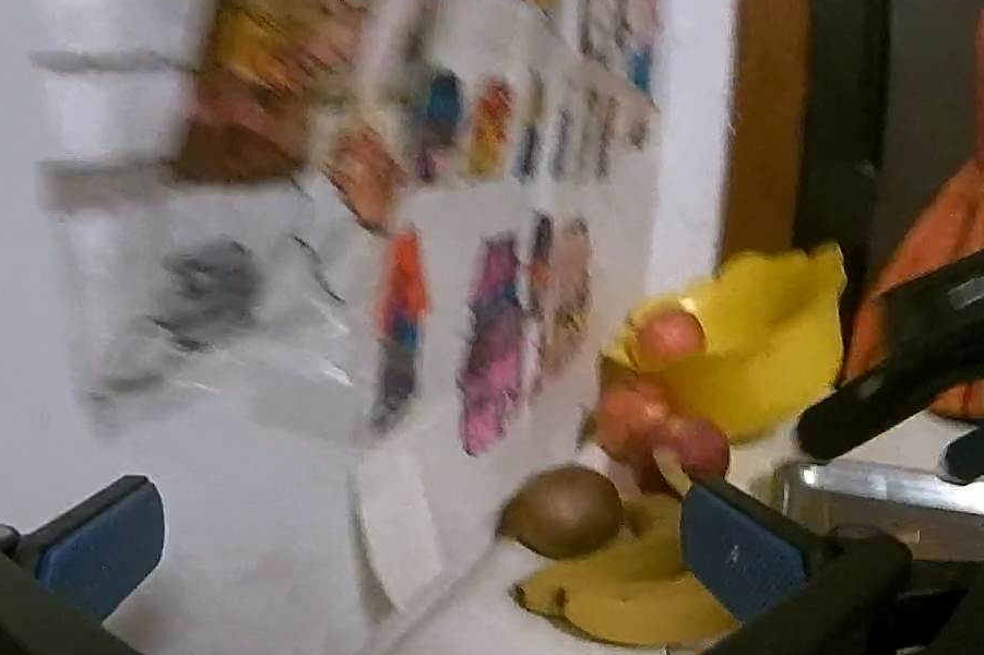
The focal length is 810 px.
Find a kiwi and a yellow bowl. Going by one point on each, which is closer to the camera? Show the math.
Kiwi: pixel (564, 513), depth ≈ 44.1 cm
Yellow bowl: pixel (739, 385), depth ≈ 57.7 cm
Comparison: 44.1 < 57.7
Closer: kiwi
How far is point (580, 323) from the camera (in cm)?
57.0
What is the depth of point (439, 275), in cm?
35.1
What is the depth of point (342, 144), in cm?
26.7
